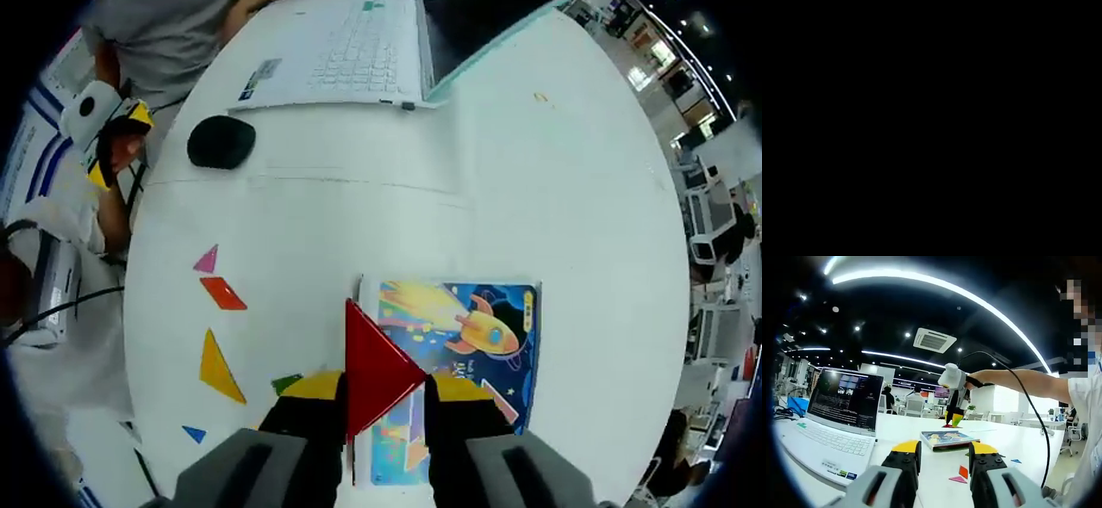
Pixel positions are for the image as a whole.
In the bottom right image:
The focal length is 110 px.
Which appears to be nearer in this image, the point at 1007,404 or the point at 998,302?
the point at 998,302

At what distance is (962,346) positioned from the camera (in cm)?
284.8

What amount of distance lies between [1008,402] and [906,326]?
4.08 m

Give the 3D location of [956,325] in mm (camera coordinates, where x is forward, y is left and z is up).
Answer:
(2139, -359, 1378)

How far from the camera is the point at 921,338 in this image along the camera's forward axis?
7.894 feet

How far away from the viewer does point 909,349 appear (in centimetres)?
318.3

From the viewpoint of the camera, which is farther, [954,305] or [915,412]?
[915,412]

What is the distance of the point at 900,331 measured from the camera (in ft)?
7.87

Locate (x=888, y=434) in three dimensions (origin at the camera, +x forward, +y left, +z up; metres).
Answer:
(0.367, 0.196, -0.175)

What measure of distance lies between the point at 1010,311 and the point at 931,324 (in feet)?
5.55

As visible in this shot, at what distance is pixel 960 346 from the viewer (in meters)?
2.84

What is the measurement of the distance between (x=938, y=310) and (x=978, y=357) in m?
1.98

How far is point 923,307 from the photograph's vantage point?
172.8 centimetres

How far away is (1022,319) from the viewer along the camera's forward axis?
4.564 ft

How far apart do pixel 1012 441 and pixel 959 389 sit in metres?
0.38

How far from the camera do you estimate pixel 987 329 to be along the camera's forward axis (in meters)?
2.06

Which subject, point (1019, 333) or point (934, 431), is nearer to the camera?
point (934, 431)
